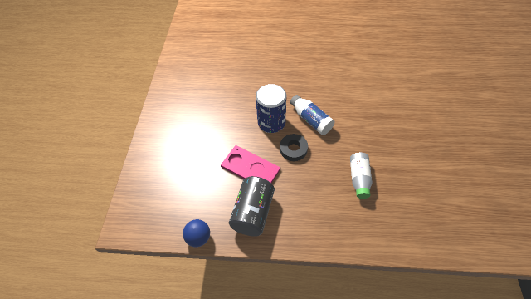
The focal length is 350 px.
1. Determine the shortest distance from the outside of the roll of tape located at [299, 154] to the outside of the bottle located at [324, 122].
0.040 m
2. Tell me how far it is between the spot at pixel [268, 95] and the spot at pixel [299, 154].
0.159 m
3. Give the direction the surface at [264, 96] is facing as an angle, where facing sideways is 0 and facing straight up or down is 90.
90 deg
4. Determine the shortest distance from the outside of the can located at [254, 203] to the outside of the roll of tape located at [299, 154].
0.099 m
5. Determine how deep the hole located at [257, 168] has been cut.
0.003 m
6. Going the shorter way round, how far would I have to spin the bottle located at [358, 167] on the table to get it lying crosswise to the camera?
87 deg
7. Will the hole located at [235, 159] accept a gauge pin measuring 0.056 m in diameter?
No
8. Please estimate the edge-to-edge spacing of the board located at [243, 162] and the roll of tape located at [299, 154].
0.032 m
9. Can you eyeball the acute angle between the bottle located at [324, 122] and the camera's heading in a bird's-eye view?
37 deg
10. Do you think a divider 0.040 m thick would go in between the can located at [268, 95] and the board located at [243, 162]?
Yes
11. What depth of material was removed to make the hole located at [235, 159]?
0.009 m
